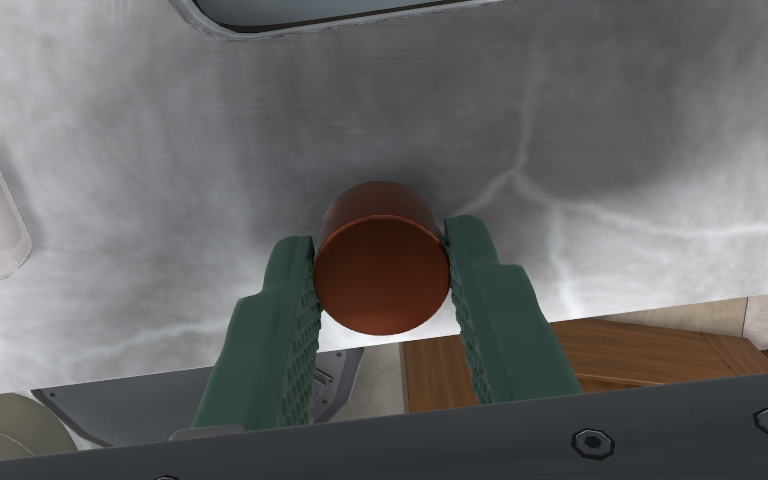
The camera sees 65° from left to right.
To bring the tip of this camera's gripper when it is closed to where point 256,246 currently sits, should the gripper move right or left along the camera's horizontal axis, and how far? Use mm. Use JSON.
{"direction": "left", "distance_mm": 39}

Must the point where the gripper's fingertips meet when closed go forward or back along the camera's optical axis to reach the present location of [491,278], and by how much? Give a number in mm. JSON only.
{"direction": "back", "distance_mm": 38}

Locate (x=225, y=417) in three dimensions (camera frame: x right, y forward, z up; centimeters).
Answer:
(-2.6, 9.8, -2.9)

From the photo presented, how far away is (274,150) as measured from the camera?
0.566 ft

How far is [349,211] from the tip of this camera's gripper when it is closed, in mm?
21

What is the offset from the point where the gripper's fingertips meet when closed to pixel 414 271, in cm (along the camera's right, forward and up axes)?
(0.8, -1.5, -0.3)

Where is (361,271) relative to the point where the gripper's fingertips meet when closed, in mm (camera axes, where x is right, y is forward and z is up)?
(-5, -16, -3)

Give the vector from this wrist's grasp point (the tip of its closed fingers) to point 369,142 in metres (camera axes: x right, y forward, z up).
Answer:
(-0.004, 0.008, 0.033)

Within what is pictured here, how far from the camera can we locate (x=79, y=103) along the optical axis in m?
0.17

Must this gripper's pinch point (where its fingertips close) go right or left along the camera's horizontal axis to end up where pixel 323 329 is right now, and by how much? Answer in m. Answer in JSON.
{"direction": "left", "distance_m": 0.020}

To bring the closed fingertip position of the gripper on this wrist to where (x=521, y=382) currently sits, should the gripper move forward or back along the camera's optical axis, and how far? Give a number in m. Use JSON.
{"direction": "back", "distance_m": 0.067}

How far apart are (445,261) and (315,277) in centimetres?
3.2

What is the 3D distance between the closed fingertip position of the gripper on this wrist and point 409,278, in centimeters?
1.7

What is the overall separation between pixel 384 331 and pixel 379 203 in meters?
0.03

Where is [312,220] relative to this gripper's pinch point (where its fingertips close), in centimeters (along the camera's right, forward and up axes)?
(-2.1, 1.9, 1.1)

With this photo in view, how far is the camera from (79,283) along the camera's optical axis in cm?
19.0

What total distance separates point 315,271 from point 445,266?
3.2 centimetres

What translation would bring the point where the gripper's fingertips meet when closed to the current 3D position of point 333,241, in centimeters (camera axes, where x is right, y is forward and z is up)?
(-1.2, -2.0, 0.5)

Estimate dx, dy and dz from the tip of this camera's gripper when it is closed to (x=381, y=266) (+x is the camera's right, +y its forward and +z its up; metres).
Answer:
(0.000, -0.016, -0.002)

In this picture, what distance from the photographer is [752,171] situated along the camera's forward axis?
179 millimetres
